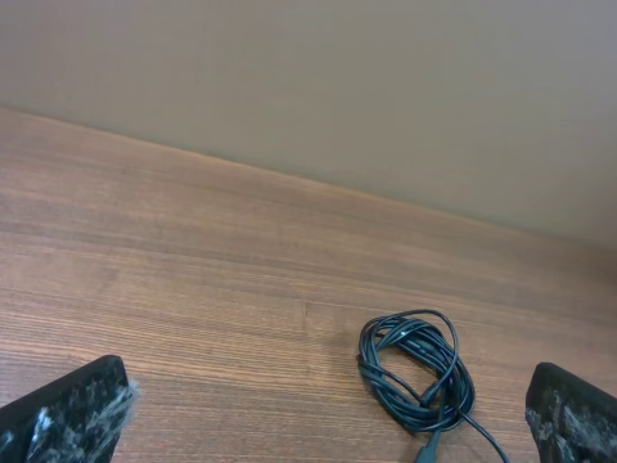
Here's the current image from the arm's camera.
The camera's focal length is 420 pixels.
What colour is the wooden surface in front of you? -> Brown
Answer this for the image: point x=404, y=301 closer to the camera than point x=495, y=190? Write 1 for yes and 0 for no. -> 1
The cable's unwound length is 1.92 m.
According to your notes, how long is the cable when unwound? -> 1.92 m
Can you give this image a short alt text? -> A bundled dark cable lies on a wooden surface between two gripper fingers.
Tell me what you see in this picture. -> I see a brown wood-grain surface with a looped-up dark cable on it, a plain greyish-beige area behind, and my gripper's dark fingers at the lower corners.
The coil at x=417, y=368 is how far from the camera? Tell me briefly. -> The camera is separated from the coil at x=417, y=368 by 35.3 cm.
